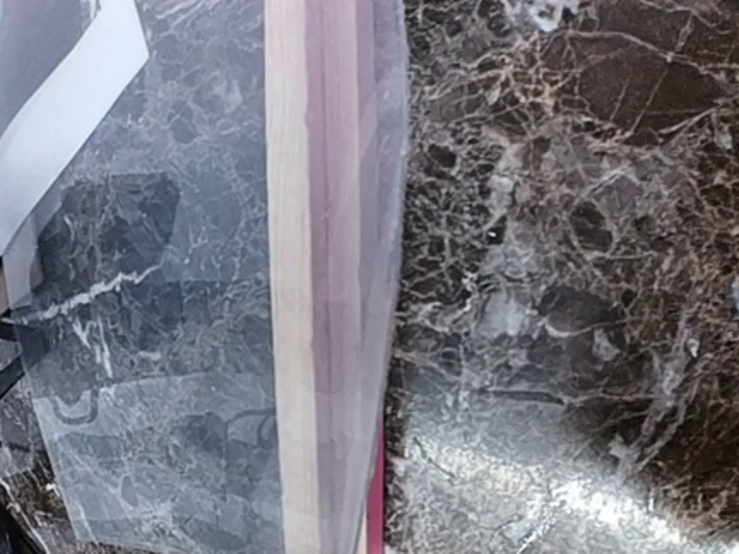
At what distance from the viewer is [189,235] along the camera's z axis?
19.7cm

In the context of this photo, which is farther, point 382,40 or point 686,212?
point 382,40

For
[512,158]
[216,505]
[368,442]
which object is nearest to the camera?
[512,158]

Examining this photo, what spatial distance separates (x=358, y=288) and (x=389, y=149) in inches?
1.40

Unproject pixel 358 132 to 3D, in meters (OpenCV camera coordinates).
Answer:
(-0.003, -0.036, 0.145)

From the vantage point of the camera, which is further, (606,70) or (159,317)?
(159,317)

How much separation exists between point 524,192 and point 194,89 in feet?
0.400

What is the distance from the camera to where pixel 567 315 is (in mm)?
120

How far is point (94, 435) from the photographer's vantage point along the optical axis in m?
0.265

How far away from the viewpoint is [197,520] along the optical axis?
21.5 cm

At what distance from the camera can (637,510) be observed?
0.112 meters

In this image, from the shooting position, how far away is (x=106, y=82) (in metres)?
0.225

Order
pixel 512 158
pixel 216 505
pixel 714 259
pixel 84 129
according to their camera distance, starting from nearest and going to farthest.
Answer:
1. pixel 714 259
2. pixel 512 158
3. pixel 216 505
4. pixel 84 129

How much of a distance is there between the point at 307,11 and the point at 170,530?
0.214 meters

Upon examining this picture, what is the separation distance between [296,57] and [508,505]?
0.389 ft

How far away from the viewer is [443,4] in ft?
0.427

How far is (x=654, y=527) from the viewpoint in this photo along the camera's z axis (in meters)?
0.109

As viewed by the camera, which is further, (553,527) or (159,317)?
(159,317)

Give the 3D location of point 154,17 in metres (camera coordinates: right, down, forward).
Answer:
(-0.081, -0.101, 0.201)

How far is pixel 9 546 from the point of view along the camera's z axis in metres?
0.410

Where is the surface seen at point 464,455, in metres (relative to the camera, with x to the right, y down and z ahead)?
(0.024, 0.044, 0.139)

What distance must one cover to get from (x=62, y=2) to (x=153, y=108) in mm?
120

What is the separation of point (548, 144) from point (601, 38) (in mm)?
26
